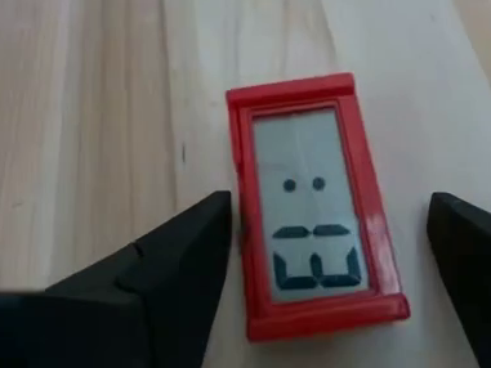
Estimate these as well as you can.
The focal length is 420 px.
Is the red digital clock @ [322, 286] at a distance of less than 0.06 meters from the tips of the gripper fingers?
yes
